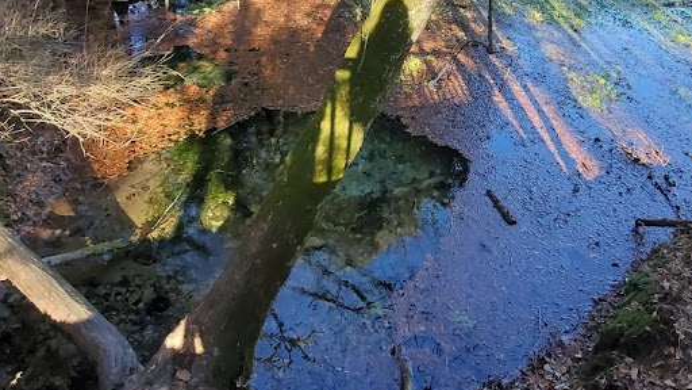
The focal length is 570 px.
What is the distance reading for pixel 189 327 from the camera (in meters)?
5.70

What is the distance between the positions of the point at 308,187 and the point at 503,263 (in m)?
4.55

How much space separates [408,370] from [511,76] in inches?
340

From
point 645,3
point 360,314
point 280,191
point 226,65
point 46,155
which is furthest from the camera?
point 645,3

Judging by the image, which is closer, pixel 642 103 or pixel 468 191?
pixel 468 191

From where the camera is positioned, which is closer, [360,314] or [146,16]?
[360,314]

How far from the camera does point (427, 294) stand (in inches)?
310

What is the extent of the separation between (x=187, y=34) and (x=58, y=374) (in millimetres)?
8171

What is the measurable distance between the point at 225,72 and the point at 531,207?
6.49 m

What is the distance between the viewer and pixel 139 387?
5.75 metres

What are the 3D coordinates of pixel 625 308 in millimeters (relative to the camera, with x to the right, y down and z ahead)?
(3650, 1460, 7218)

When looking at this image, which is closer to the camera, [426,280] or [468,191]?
[426,280]

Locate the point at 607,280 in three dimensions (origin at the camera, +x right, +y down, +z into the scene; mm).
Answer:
(3857, 1251, 8132)

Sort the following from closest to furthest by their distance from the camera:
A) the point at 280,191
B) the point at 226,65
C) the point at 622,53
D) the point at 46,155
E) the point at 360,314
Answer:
the point at 280,191, the point at 360,314, the point at 46,155, the point at 226,65, the point at 622,53

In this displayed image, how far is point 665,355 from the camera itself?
606 centimetres

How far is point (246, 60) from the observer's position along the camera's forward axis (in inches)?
477

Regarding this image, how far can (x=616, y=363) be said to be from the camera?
20.6 feet

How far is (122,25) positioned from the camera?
12547 millimetres

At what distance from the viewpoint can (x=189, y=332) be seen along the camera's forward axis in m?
5.70

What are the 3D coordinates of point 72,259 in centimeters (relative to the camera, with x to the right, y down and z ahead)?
(-313, 70, 747)

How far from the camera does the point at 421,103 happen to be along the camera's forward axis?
11.7 meters

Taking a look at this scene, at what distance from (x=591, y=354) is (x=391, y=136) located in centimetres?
537

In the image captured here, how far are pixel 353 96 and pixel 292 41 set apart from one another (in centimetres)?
915
